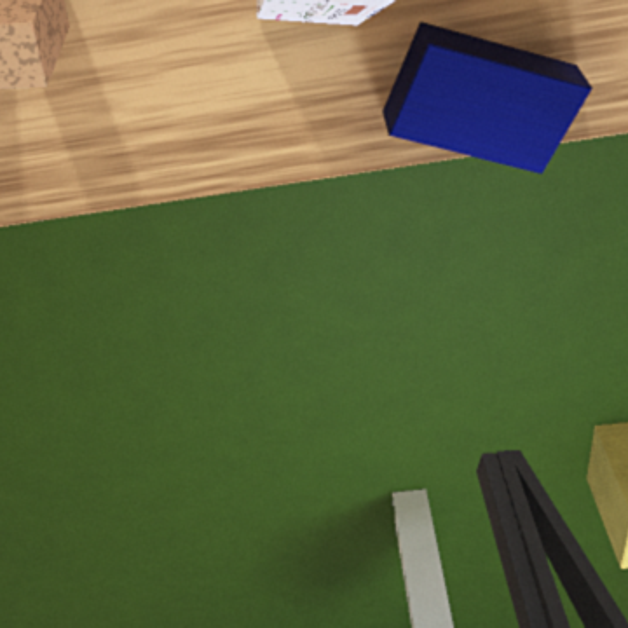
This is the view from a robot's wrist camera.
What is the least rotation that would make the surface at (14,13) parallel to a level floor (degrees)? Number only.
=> 90
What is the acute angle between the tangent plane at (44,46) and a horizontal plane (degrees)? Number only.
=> 88
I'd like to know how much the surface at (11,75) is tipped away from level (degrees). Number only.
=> 0
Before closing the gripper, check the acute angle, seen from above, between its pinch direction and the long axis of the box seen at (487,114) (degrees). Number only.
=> 16
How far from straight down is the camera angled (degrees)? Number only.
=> 42
